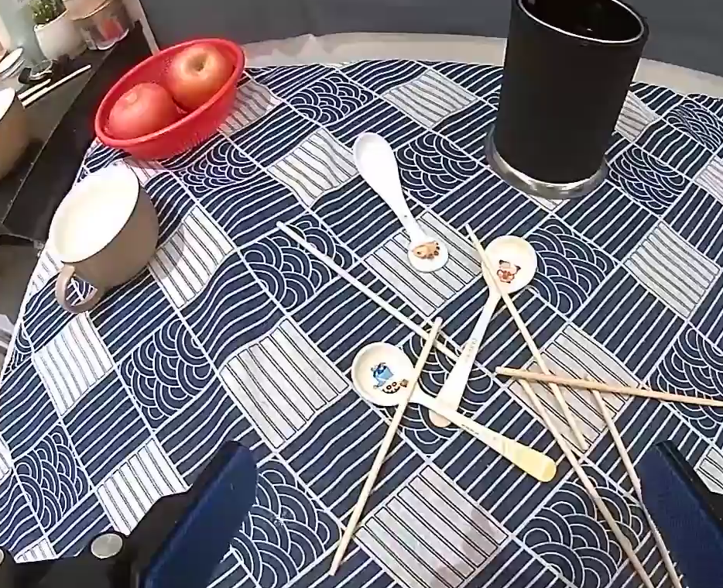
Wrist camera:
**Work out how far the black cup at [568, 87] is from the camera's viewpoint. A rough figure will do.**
0.30 m

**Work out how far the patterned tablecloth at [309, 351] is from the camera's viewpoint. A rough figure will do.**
0.33 m

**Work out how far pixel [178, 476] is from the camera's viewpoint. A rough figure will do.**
0.30 m

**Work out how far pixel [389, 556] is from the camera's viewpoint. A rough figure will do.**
0.26 m

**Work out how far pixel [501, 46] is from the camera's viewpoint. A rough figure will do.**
0.50 m

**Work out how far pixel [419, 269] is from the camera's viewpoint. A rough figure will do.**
0.35 m

